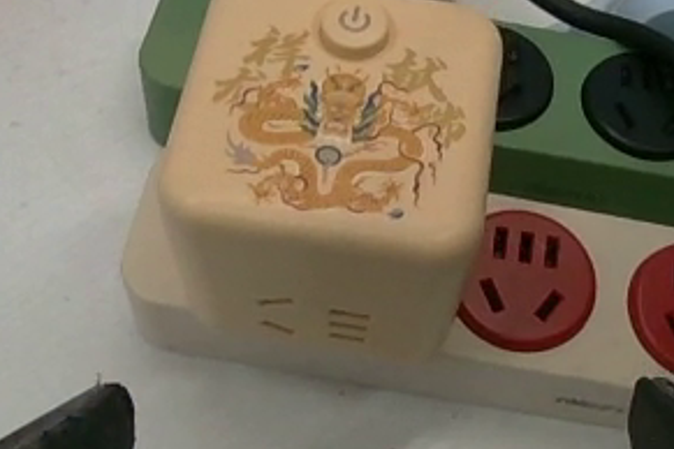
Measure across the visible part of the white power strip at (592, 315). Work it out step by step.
Real size: about 5.2 cm
Opposite edges: (574, 421), (609, 217)
Size in pixels = sqrt((609 - 574)^2 + (421 - 217)^2) = 207 px
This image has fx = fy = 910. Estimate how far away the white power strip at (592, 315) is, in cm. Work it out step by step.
Distance from the camera = focal length * real size / size in pixels = 910 * 5.2 / 207 = 22.9 cm
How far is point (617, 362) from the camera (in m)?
0.21
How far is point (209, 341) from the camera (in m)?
0.22
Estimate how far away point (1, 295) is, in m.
0.23
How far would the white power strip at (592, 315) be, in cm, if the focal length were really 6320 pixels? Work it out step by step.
Distance from the camera = focal length * real size / size in pixels = 6320 * 5.2 / 207 = 158.8 cm
